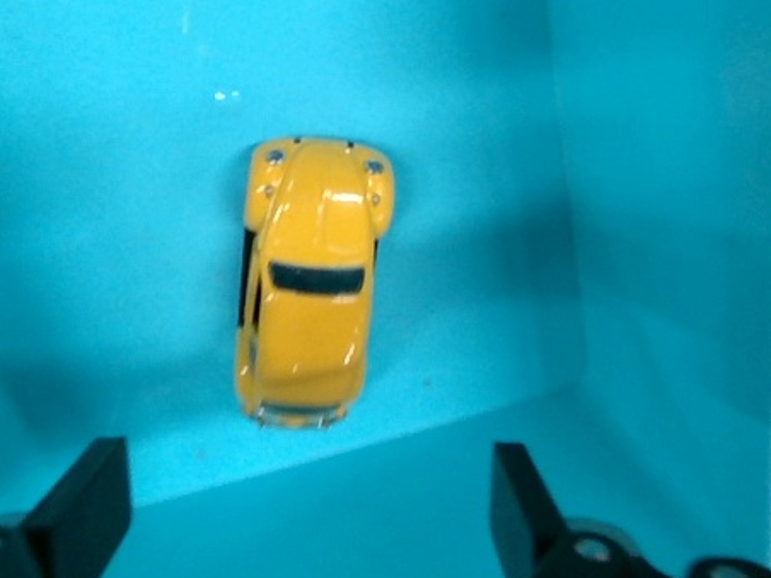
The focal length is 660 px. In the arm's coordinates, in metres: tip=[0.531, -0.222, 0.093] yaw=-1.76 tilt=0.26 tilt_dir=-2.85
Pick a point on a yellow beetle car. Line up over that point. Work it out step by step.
Yellow beetle car: at (318, 200)
Where the gripper would land: (304, 354)
Gap right in the picture ≈ 0.006 m
Gap up in the picture ≈ 0.048 m
Picture right, in the arm's axes = (cos(yaw), sin(yaw)) = (cos(-1.76), sin(-1.76)) = (-0.188, -0.982)
Picture up, in the arm's axes = (-sin(yaw), cos(yaw)) = (0.982, -0.188)
Move = gap right × picture right + gap up × picture up = 0.006 × (-0.188, -0.982) + 0.048 × (0.982, -0.188) = (0.046, -0.015) m
Goal = tip + move = (0.531, -0.222) + (0.046, -0.015) = (0.577, -0.237) m
Length of the move = √(0.046² + (-0.015)²) = 0.048 m
Lined up to begin with (within 0.02 m)? 0.048 ≥ 0.02, so no
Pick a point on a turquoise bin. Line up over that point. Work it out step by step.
Turquoise bin: at (72, 5)
Where the gripper would land: (304, 354)
Gap right in the picture ≈ -0.066 m
Gap up in the picture ≈ 0.106 m
Picture right, in the arm's axes = (cos(yaw), sin(yaw)) = (cos(-1.76), sin(-1.76)) = (-0.188, -0.982)
Picture up, in the arm's axes = (-sin(yaw), cos(yaw)) = (0.982, -0.188)
Move = gap right × picture right + gap up × picture up = -0.066 × (-0.188, -0.982) + 0.106 × (0.982, -0.188) = (0.116, 0.045) m
Goal = tip + move = (0.531, -0.222) + (0.116, 0.045) = (0.647, -0.177) m
Length of the move = √(0.116² + 0.045²) = 0.124 m
Lined up to begin with (within 0.02 m)? 0.124 ≥ 0.02, so no
